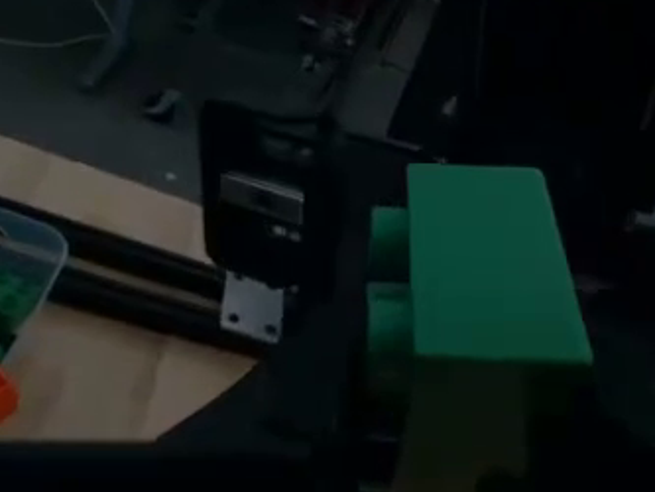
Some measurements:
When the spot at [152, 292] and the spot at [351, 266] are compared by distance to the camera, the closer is the spot at [351, 266].
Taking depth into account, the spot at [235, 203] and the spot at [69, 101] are 2387 mm apart.
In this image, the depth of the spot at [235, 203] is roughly 192 mm.
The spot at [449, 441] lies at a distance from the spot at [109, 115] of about 2477 mm.
